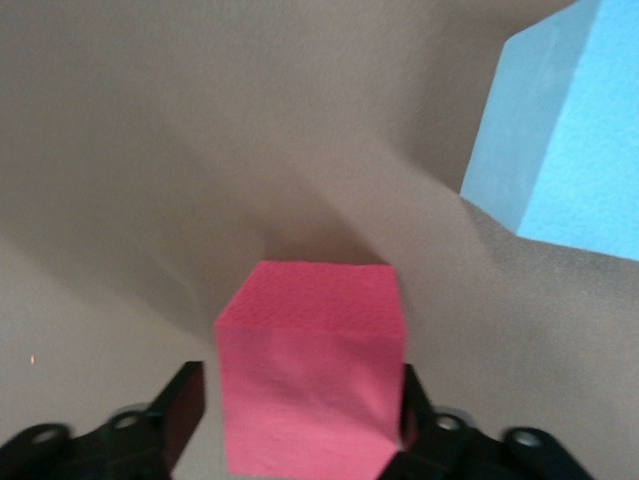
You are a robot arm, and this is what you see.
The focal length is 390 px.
depth reading for the surface at (447, 428) (cm): 10.7
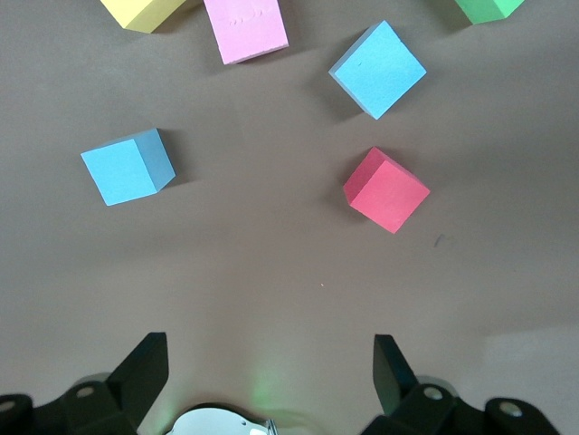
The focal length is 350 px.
depth reading for the surface at (556, 218) (cm): 43.9
